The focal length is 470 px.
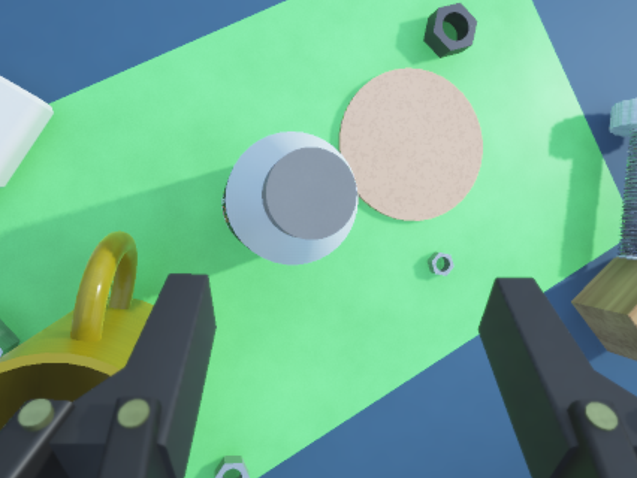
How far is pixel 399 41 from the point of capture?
10.89 inches

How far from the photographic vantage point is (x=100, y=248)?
17.1 cm

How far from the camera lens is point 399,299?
28.3cm

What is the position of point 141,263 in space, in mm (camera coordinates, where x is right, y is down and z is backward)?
(-94, 13, -250)

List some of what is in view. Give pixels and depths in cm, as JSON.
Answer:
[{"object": "coaster", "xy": [411, 144], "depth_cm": 27.7}, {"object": "nut", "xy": [446, 268], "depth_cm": 28.5}, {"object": "bottle", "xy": [292, 197], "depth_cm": 15.0}]

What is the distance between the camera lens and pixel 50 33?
0.237 m

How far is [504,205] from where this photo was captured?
0.296 metres

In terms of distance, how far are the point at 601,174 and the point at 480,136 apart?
0.306 feet

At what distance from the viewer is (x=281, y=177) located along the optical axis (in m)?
0.149

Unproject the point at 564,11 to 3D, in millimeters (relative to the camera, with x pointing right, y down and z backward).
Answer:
(161, -149, -302)

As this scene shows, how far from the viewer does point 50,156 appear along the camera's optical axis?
23.8 cm

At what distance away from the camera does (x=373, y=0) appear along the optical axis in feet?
0.892

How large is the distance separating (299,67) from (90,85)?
112 millimetres
